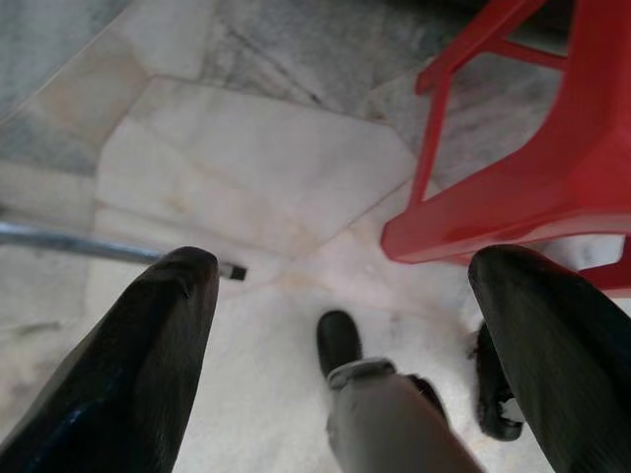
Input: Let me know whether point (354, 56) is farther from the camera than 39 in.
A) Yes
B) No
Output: B) No
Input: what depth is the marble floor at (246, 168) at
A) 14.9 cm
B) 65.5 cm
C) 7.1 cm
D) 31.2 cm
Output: B) 65.5 cm
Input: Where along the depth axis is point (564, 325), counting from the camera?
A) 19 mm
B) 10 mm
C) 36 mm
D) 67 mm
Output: D) 67 mm
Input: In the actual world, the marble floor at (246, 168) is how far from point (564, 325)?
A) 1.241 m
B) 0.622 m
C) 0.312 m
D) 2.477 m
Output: B) 0.622 m
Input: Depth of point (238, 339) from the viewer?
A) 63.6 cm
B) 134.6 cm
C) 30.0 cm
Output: A) 63.6 cm
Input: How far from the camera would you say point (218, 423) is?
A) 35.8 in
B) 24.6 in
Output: B) 24.6 in
